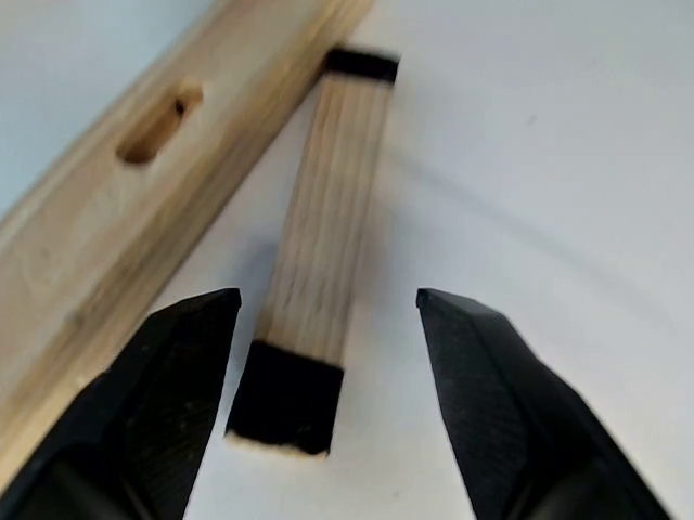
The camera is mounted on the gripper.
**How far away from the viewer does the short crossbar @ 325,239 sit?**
0.10 meters.

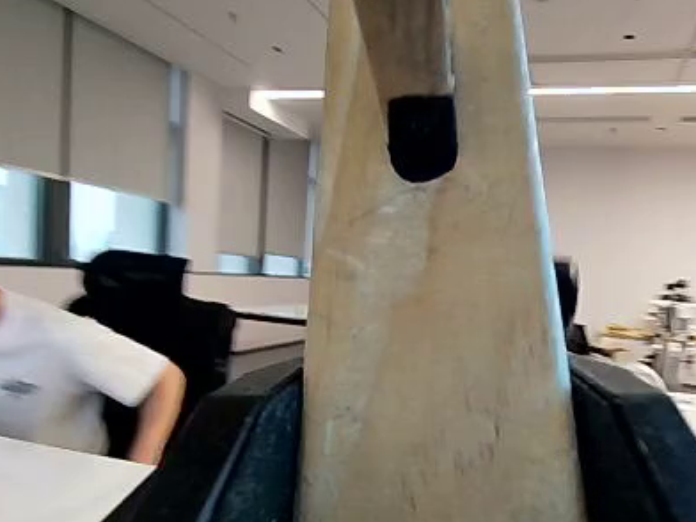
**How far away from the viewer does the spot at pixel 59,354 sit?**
1.11 meters.

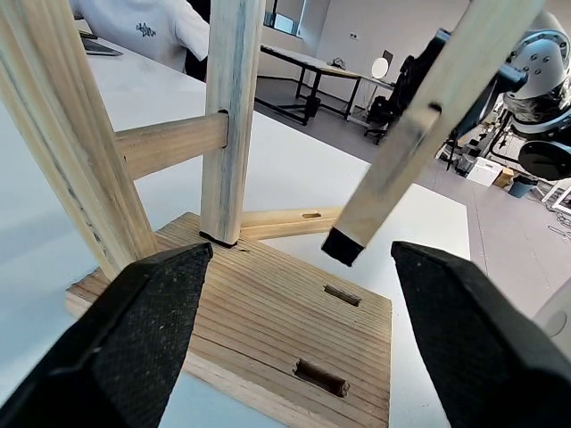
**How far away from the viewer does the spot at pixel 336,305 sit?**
0.25 meters.

